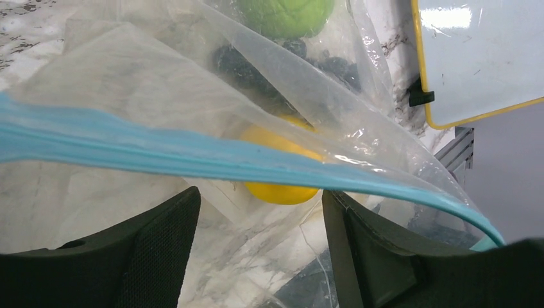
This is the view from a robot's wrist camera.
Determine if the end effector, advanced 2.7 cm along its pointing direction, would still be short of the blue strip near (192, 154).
yes
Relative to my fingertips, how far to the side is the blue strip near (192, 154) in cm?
left by 5.4 cm
